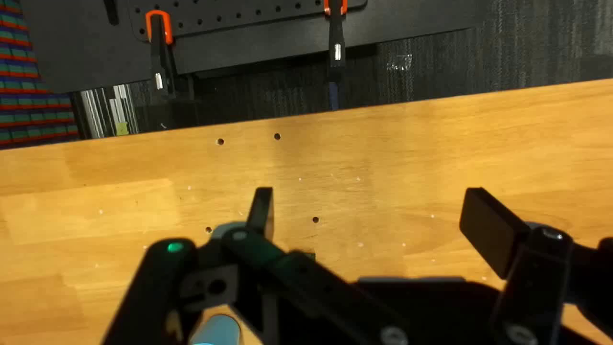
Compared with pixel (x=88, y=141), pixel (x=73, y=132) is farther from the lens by 773 mm.
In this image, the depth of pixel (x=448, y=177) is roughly 486 mm.
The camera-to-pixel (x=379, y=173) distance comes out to 490 mm.
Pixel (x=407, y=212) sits 500 mm from the camera.
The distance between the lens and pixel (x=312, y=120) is 481 mm.
